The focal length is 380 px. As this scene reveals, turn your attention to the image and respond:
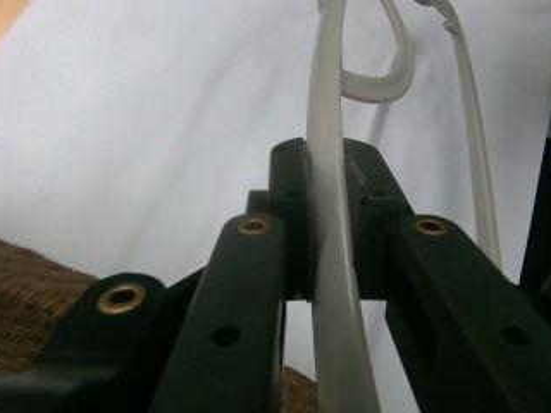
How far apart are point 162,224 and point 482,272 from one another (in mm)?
263

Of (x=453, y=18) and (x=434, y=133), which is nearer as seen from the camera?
(x=434, y=133)

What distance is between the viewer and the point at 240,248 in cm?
7.5

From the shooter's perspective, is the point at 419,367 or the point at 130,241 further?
the point at 130,241

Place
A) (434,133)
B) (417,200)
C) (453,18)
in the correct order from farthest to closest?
1. (453,18)
2. (434,133)
3. (417,200)

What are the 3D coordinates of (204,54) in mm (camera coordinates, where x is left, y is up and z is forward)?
(65, 141, 349)

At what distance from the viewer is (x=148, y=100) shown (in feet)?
1.099

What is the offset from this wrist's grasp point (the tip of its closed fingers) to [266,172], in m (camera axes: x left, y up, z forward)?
(0.019, 0.023, 0.200)

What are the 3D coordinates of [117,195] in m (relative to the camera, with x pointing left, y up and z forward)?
(0.125, 0.009, 0.307)

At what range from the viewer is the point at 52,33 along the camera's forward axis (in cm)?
36.5

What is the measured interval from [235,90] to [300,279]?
278mm

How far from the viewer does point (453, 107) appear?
0.322 metres

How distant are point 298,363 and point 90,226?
19.0cm

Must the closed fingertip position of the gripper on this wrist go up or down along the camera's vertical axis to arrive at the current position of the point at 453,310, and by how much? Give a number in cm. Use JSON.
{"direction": "down", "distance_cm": 2.1}

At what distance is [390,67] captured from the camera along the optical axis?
1.095ft

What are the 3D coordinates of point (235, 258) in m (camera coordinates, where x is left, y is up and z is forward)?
(0.008, -0.010, 0.072)

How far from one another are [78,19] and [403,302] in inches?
16.34

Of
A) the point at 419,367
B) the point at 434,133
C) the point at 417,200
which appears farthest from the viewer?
the point at 434,133

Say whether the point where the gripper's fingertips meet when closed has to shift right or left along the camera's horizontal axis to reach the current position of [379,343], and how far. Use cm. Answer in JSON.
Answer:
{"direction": "right", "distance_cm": 6.2}

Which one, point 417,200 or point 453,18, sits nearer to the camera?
point 417,200

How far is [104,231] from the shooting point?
0.297m

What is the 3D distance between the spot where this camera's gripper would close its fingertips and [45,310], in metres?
0.137

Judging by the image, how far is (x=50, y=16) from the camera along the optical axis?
37.2 centimetres

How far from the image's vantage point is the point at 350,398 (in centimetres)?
6.4

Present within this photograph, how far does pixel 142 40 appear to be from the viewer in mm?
358

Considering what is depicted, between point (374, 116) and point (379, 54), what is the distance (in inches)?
2.67
